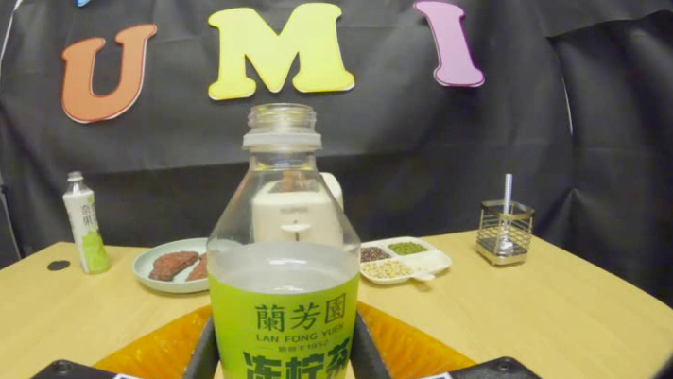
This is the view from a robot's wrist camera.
dist the coaster at column 59, row 267 to point column 316, row 68:
0.76 m
point column 386, row 12 farther than the uncapped juice bottle at column 284, row 296 by:
0.55 m
straight-line distance point column 261, row 354 to the uncapped juice bottle at column 284, row 296:
0.03 m
farther from camera (point column 261, row 354 vs point column 318, row 70):
point column 318, row 70
